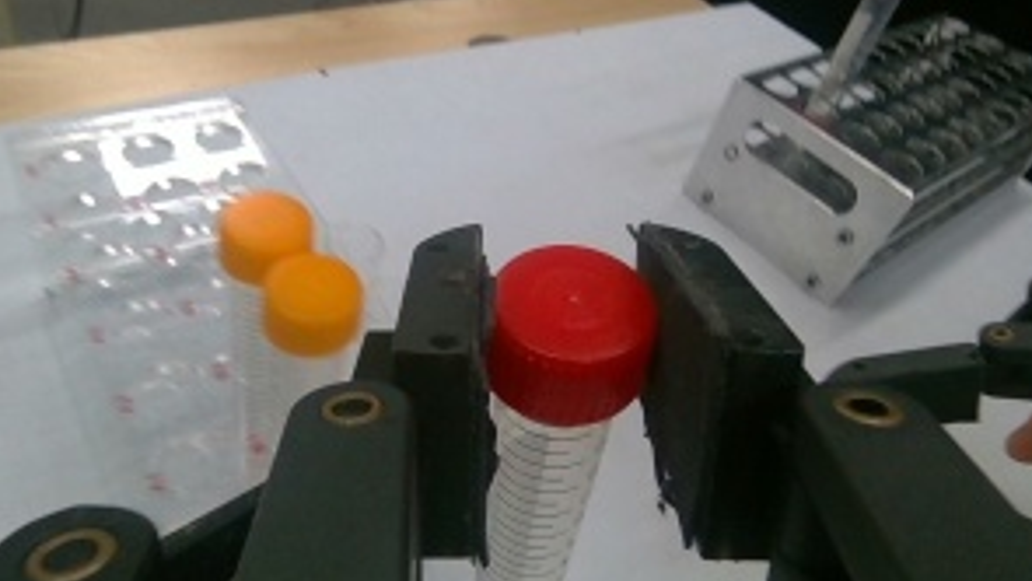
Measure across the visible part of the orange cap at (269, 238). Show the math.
Real span ~ 1.9 cm
Opposite edges: (222, 238), (309, 238)
Span in the image = 309 - 222 = 87 px
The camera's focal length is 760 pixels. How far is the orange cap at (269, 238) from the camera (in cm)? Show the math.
Distance from the camera = focal length * real span / span in the image = 760 * 1.9 / 87 = 16.6 cm
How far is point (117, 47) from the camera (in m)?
0.45
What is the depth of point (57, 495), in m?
0.24
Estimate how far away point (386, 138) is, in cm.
40.6
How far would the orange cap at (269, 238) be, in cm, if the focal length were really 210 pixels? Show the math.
Distance from the camera = focal length * real span / span in the image = 210 * 1.9 / 87 = 4.6 cm
